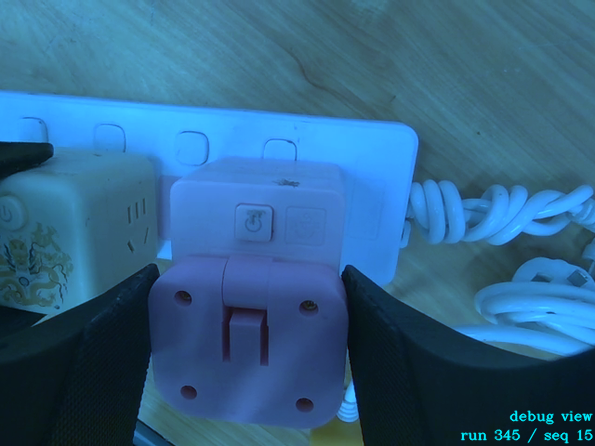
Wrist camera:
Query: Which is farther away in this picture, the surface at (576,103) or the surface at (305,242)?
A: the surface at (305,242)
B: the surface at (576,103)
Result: B
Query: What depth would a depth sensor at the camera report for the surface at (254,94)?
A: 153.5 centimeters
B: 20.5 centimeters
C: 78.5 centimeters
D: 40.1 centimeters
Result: B
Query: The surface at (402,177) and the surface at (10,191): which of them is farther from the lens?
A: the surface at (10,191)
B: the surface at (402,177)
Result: B
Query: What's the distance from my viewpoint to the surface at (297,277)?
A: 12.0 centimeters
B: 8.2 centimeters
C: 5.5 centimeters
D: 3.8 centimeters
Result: A
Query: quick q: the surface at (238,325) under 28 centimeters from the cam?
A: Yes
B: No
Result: A
